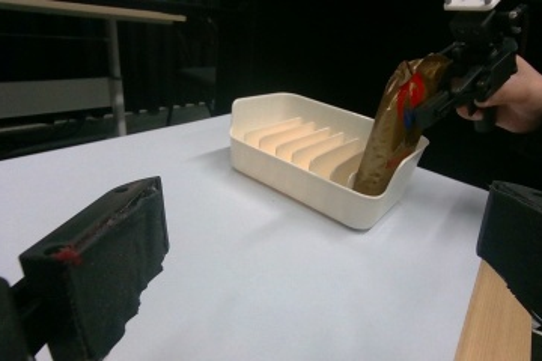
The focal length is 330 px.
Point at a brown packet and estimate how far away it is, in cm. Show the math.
Location: (413, 83)
Edges: (369, 194), (424, 58)
Size in pixels = sqrt((424 - 369)**2 + (194 - 58)**2) = 147 px
True size ~ 16.1 cm
Distance = focal length * true size / size in pixels = 330 * 16.1 / 147 = 36.1 cm
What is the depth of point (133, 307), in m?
0.074
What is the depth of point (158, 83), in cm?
236.4
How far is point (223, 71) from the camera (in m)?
1.520
